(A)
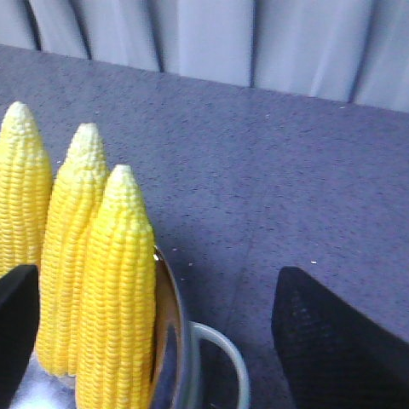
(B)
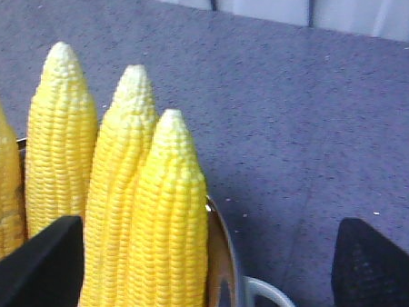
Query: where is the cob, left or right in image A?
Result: left
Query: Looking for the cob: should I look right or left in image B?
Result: left
